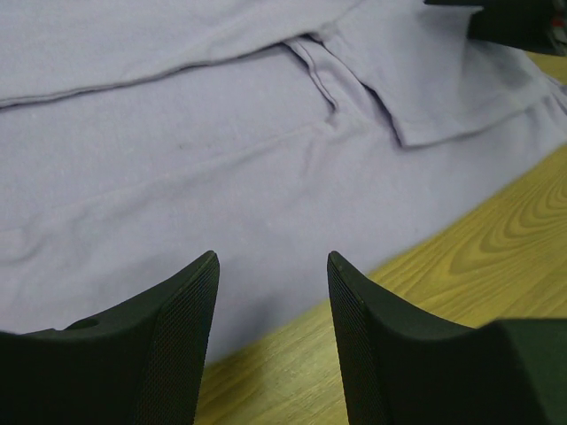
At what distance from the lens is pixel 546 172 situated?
0.297 metres

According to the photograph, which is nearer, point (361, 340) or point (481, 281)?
point (361, 340)

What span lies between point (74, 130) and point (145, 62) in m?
0.058

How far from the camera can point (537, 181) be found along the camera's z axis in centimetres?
28.9

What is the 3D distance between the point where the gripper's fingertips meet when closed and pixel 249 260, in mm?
43

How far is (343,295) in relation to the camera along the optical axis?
105 millimetres

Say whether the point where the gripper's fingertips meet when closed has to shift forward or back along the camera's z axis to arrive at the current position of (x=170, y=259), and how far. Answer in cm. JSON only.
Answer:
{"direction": "forward", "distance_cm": 2.7}

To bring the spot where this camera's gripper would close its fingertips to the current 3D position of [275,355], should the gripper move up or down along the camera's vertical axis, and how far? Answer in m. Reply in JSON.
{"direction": "down", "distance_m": 0.054}

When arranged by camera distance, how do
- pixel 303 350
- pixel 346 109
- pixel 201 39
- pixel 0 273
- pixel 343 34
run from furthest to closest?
pixel 343 34 > pixel 346 109 > pixel 201 39 > pixel 303 350 > pixel 0 273

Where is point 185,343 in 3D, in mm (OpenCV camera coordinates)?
(-29, 36, 99)

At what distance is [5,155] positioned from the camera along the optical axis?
0.541 feet

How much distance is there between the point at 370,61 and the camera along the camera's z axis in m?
0.262

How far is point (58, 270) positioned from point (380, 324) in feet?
0.500

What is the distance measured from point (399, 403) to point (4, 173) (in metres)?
0.192

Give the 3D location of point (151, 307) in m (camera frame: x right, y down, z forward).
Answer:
(-0.034, 0.023, 0.087)

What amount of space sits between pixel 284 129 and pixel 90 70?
11.4 centimetres

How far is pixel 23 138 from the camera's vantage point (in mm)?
169

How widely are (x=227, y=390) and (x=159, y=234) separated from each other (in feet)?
0.278

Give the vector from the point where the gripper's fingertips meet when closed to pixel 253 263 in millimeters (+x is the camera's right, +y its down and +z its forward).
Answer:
(-11, 7, 41)

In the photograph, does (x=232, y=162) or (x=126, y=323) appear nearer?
(x=126, y=323)

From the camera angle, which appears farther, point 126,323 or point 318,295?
point 318,295

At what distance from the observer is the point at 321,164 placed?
221 mm

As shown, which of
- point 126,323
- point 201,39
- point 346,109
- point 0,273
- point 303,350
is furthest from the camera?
point 346,109

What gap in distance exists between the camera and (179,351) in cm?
9.4

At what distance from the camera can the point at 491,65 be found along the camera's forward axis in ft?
1.014

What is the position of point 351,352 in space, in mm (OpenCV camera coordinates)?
(18, 37, 93)
